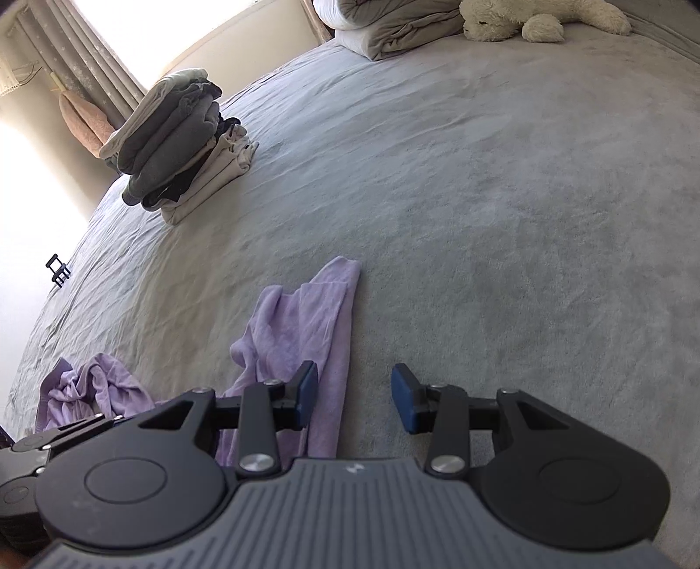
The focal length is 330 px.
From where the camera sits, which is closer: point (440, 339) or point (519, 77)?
point (440, 339)

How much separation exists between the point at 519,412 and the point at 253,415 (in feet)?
0.22

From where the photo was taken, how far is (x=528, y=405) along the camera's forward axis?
0.07 metres

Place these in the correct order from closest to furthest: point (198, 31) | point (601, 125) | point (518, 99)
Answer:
point (601, 125)
point (518, 99)
point (198, 31)

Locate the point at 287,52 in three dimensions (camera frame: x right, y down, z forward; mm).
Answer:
(-469, -1727, 1868)

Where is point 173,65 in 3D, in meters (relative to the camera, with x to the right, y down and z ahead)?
(-1.350, -1.704, 1.742)

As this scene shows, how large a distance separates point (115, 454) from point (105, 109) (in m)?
2.87

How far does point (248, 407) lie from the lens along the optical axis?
7.8 cm

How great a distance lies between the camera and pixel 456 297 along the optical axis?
0.17 meters

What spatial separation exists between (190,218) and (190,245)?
0.09m

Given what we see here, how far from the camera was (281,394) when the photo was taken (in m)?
0.10

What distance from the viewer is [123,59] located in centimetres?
148.3

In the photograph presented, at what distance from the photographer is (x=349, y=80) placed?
535 mm

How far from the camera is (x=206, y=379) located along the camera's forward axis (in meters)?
0.23

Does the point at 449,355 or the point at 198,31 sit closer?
the point at 449,355

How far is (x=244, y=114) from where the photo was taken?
77.8 cm

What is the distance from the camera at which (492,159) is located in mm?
232

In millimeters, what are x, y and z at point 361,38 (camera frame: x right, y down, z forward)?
(19, -558, 561)

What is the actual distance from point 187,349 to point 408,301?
19.8cm

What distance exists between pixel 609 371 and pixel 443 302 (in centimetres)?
9.8

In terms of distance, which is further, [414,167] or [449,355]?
[414,167]

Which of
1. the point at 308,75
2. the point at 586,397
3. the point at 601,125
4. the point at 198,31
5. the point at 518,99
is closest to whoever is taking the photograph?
the point at 586,397

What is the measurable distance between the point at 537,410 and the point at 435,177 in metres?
0.21
